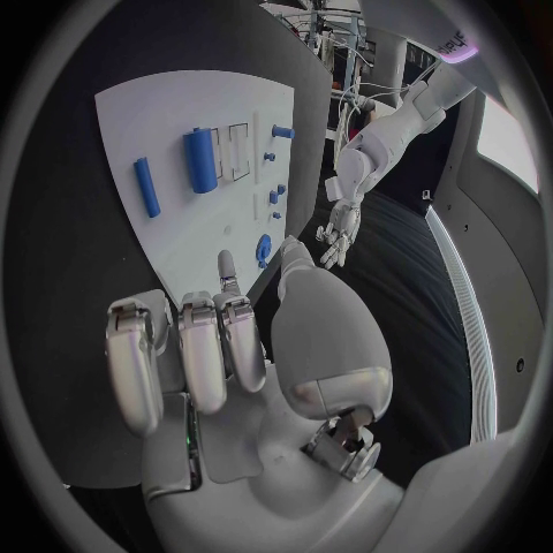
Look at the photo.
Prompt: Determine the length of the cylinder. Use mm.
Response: 62 mm

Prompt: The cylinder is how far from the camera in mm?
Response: 142 mm

